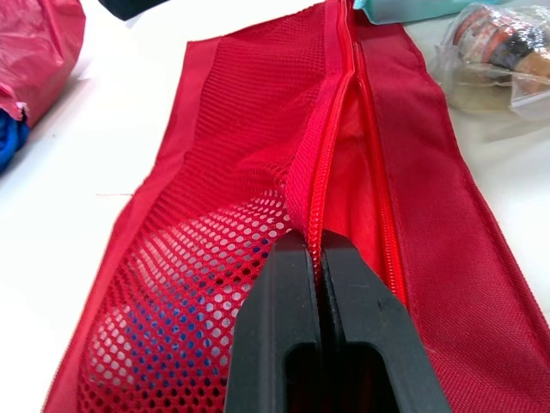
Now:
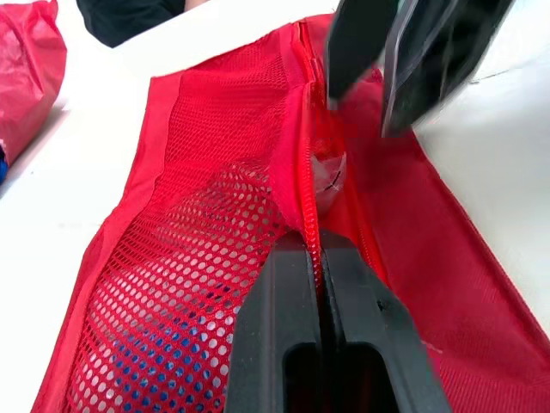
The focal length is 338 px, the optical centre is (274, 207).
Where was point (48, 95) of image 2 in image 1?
[68, 62]
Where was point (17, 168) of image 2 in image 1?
[38, 131]
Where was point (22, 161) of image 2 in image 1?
[43, 124]
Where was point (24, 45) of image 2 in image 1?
[45, 10]
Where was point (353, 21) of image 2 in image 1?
out of view
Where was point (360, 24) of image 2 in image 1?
out of view
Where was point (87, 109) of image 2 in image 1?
[105, 77]
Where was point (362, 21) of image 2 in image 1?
out of view
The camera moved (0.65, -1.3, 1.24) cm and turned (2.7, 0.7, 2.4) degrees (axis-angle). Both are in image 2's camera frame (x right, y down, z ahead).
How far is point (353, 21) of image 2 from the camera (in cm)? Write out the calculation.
Same point in image 1: out of view, so can't triangulate
Depth by eye ~ 13.5 cm
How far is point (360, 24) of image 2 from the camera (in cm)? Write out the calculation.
Same point in image 1: out of view, so can't triangulate
Depth by eye ~ 13.6 cm
